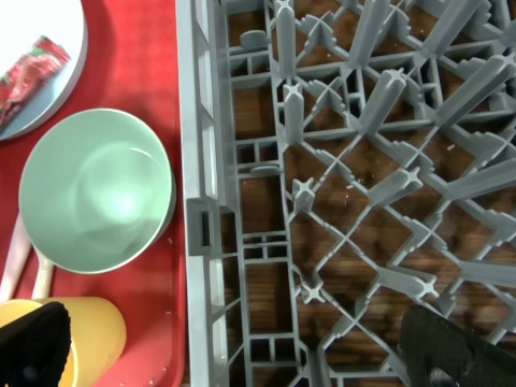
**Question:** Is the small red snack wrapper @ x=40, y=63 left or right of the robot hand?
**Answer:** Left

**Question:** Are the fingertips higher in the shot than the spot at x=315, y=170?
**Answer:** No

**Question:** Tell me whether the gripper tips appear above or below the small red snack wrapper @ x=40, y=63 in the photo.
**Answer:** Below

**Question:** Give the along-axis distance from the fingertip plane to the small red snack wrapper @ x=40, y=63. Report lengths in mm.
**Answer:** Around 255 mm

